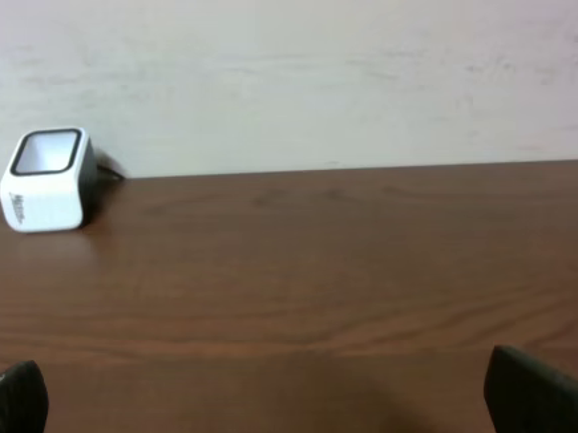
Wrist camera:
> how far is the hand from the scanner located at (45,179) at the finger tips
A rough figure will do. Write numbers in words.
four hundred forty-nine millimetres
